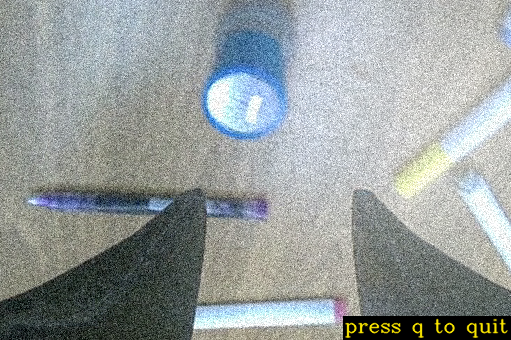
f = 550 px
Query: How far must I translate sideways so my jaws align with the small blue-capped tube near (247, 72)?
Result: 1.0 centimetres to the left
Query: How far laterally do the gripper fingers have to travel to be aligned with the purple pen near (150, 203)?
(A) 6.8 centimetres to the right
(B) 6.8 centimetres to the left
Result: (B)
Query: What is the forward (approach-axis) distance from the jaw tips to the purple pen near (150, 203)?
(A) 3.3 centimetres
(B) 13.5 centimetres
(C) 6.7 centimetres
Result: (C)
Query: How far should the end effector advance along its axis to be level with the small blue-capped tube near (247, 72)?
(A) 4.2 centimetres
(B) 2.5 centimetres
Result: (A)
